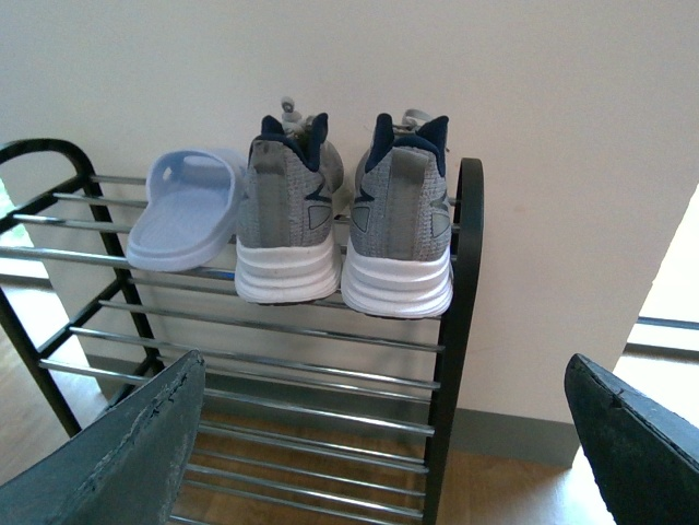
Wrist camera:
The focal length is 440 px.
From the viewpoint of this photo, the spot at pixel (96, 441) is 6.9 cm away.
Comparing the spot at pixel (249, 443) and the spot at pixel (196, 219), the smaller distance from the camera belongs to the spot at pixel (196, 219).
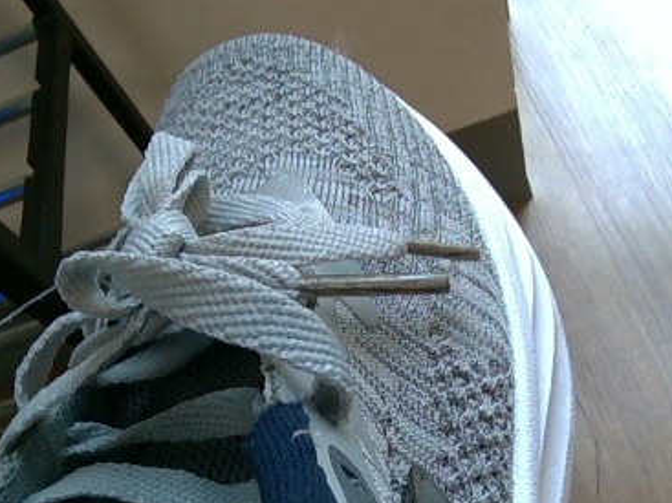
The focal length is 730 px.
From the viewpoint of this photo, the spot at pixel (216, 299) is 9.7 cm away.
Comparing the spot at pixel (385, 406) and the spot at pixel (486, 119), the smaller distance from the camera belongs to the spot at pixel (385, 406).
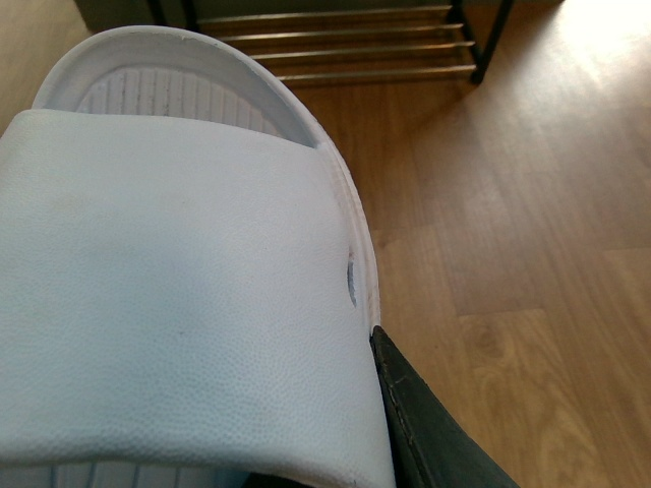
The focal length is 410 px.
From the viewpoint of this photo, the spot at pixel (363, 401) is 6.7 cm away.
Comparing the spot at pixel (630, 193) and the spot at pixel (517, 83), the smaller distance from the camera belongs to the spot at pixel (630, 193).
